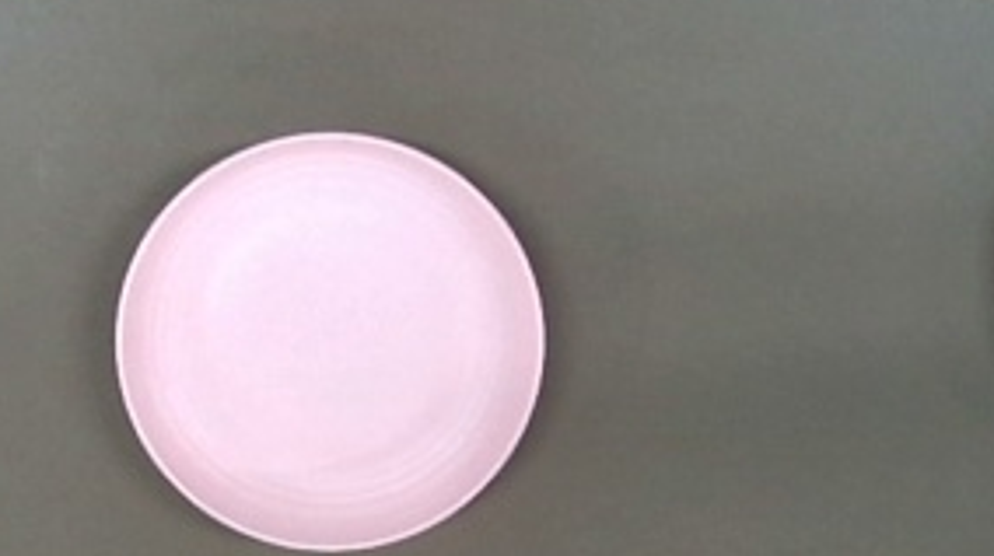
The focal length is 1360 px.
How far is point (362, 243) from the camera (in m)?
0.655
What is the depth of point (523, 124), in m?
0.654
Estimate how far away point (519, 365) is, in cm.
65.1
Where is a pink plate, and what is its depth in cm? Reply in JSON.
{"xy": [330, 337], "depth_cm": 66.1}
